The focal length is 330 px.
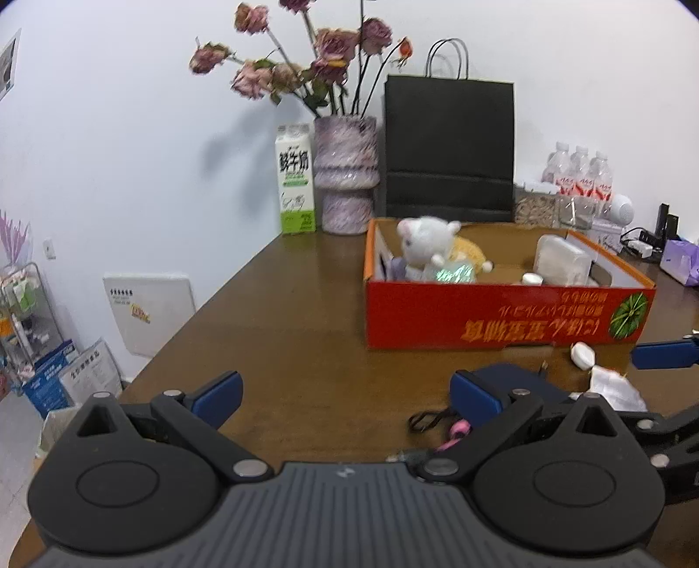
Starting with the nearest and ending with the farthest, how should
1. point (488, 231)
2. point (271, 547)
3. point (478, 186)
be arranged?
point (271, 547), point (488, 231), point (478, 186)

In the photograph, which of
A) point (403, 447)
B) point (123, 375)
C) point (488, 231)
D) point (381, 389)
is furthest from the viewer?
point (123, 375)

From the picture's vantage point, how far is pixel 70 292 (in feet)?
3.394

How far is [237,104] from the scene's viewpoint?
2.210ft

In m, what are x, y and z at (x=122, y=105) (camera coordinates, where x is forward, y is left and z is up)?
(0.691, 0.679, 0.564)

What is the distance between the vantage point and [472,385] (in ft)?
0.387

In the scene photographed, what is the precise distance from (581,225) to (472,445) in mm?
685

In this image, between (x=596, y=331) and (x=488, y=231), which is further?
(x=488, y=231)

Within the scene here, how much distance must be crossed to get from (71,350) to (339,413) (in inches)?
61.54

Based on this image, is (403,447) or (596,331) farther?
(596,331)

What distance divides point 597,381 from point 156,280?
109.2 centimetres

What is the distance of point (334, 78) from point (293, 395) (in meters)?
0.504

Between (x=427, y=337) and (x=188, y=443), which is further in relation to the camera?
(x=427, y=337)

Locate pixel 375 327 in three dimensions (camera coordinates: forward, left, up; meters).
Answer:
(0.287, -0.025, -0.031)

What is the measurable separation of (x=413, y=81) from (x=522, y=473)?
65.1 cm

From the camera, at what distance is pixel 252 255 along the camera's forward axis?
0.842 m

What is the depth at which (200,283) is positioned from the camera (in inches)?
35.66

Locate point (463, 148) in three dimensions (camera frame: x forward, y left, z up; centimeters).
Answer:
(55.6, -22.2, 27.6)

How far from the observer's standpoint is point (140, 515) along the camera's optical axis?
0.124ft

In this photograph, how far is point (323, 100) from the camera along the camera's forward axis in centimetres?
55.0

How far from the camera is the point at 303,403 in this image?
0.243 meters

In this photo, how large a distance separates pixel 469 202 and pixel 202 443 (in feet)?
2.071

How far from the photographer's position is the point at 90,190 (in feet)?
2.693
